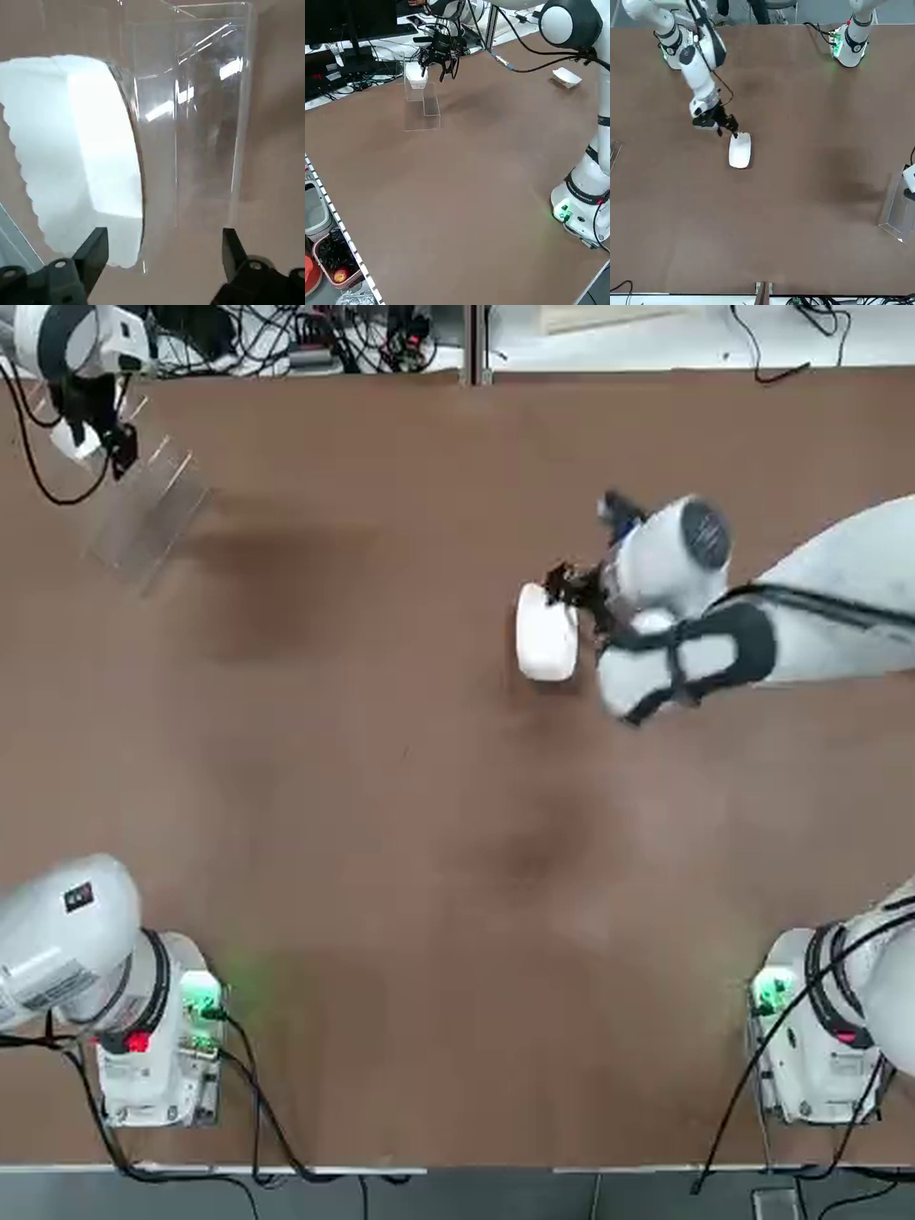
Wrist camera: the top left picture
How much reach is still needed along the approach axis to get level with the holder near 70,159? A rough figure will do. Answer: About 0.08 m.
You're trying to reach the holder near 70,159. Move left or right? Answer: Left.
